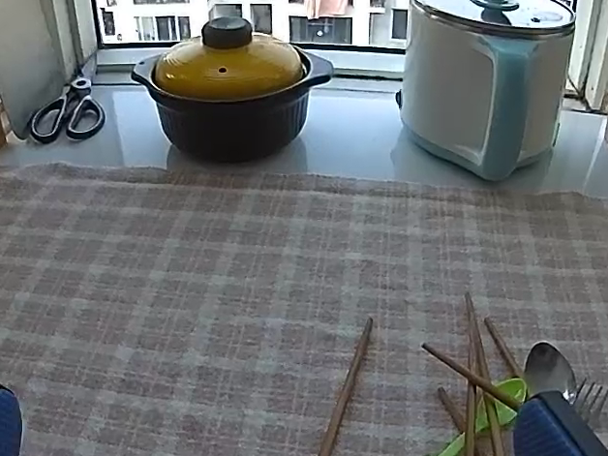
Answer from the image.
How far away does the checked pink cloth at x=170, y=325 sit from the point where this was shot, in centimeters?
Its depth is about 41.2 cm.
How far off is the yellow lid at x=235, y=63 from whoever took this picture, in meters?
Close to 0.542 m.
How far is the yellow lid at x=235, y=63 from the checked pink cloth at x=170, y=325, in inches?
Around 10.2 in.
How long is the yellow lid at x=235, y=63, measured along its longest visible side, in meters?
It comes to about 0.139 m.
